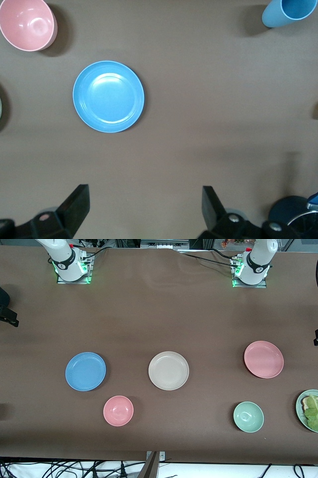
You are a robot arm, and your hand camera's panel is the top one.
Width of the blue plate at (108,96) please. 20.2 cm
Please tell me the depth of the blue plate at (108,96) as seen from the camera. 55.0 cm
